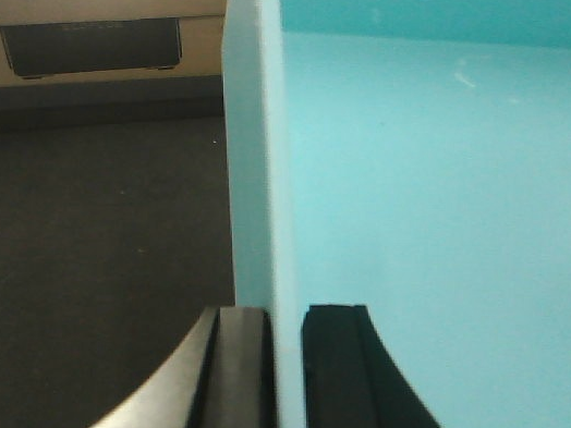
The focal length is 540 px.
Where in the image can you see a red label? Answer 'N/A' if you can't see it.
N/A
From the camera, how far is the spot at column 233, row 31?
about 7.2 in
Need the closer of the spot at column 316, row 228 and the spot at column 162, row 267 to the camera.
the spot at column 316, row 228
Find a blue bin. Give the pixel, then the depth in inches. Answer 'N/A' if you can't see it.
column 452, row 223, 8.7 in
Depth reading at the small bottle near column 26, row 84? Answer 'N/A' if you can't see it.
N/A
